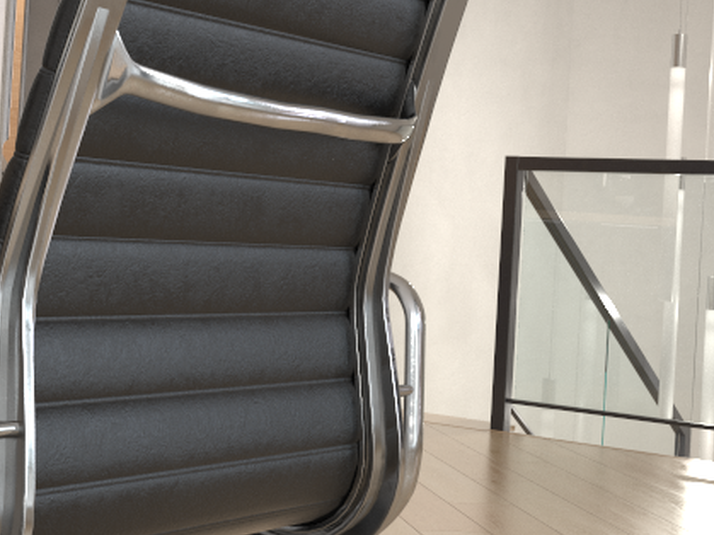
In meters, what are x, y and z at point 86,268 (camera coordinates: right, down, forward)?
(-0.19, 0.00, 1.07)

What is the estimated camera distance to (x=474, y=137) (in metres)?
7.32

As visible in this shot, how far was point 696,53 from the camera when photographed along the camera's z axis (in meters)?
8.30

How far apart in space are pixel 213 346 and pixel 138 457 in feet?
0.41

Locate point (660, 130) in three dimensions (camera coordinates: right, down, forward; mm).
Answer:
(1609, -737, 8266)

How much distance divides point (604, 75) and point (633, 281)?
3.04 m

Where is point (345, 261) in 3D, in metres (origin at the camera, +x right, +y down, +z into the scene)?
(-0.01, -0.01, 1.35)

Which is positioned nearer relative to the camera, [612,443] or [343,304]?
[343,304]

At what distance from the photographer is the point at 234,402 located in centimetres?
122

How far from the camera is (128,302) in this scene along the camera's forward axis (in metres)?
1.12

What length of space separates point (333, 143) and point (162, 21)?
261 mm

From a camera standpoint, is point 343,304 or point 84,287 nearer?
point 84,287

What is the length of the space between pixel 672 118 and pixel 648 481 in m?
2.20

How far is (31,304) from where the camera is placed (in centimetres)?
100

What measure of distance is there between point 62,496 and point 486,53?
6.48 m

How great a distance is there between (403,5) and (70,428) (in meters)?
0.47

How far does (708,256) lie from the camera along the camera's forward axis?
5.22 m

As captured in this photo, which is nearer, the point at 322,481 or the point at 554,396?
the point at 322,481

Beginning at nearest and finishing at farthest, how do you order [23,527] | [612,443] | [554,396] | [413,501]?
[23,527] → [413,501] → [554,396] → [612,443]

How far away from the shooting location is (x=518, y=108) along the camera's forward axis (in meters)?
7.69

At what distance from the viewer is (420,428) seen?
1.41m

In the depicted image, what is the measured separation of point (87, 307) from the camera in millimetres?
1081

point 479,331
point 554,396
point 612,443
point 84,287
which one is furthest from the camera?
point 479,331
